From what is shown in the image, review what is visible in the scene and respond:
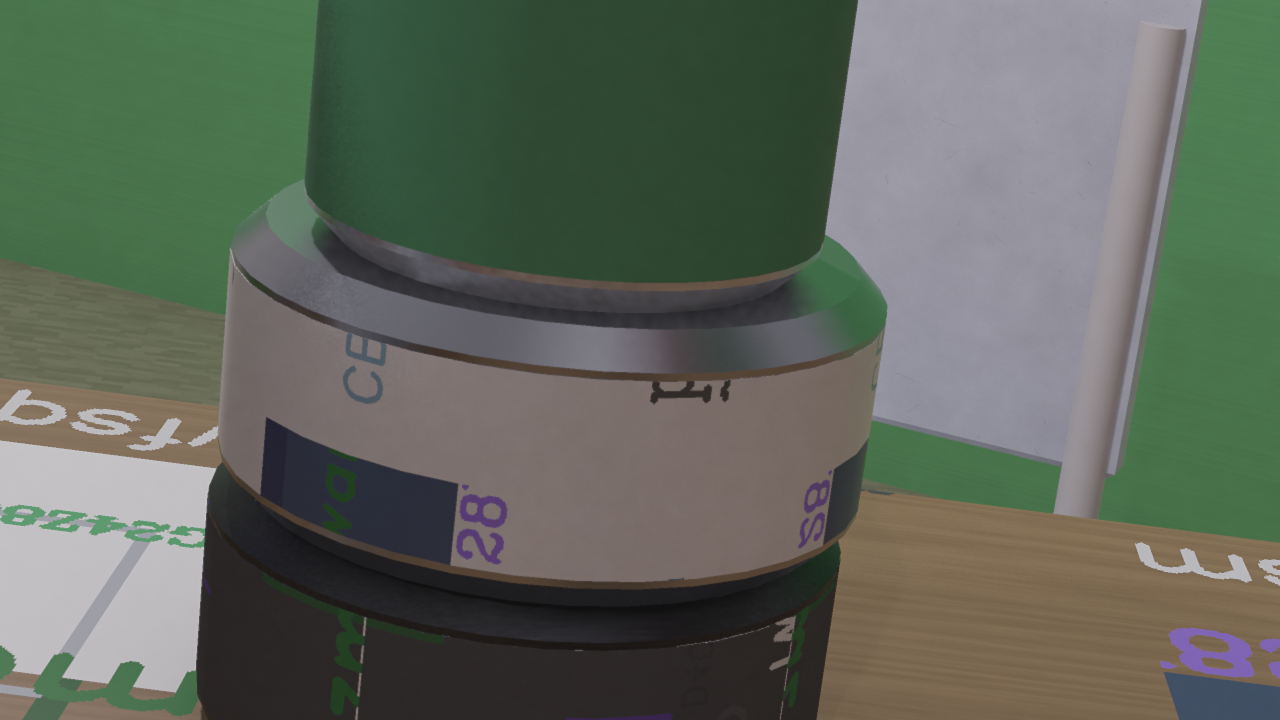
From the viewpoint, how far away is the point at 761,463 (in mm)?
305

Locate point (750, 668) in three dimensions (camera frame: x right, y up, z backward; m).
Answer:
(0.014, -0.038, -0.320)

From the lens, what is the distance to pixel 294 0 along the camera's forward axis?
330.9 centimetres

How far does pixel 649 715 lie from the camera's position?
0.312 meters

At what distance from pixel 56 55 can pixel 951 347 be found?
2128mm

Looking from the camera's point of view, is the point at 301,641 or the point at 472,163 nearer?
the point at 472,163

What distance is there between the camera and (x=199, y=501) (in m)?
0.417

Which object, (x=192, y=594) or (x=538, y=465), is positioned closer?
(x=538, y=465)

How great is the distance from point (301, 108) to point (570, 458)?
3096mm

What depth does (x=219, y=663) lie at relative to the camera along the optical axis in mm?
330

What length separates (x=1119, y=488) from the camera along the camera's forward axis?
301.2 centimetres

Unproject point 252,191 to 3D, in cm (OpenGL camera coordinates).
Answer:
(-51.4, 22.4, -340.4)

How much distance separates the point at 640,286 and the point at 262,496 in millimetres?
56

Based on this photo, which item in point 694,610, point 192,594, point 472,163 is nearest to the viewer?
point 472,163

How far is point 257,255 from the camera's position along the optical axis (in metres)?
0.316

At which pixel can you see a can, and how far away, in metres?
(543, 423), 0.294 metres

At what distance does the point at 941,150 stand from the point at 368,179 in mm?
1335

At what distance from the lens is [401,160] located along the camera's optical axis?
0.975 feet
